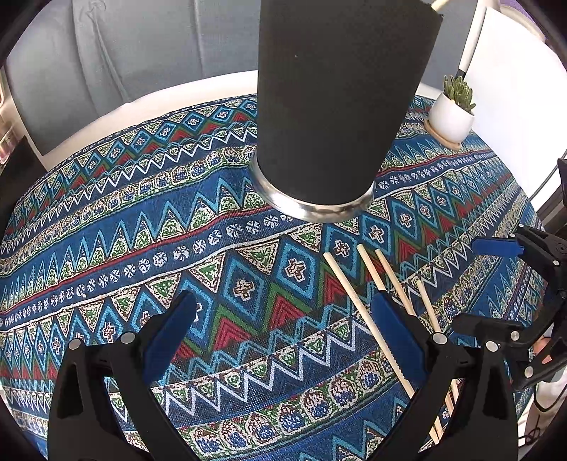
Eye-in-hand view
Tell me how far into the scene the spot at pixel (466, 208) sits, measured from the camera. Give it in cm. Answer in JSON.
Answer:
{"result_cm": 19.4}
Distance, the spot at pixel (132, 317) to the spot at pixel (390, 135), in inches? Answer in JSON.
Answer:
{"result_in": 8.4}
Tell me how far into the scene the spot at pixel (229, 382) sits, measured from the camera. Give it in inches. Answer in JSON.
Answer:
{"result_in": 4.1}
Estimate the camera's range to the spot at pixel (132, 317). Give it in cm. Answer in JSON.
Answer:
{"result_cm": 11.6}
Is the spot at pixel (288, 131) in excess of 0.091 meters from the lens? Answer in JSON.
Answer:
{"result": true}
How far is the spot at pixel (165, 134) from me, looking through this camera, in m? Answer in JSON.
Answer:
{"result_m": 0.216}
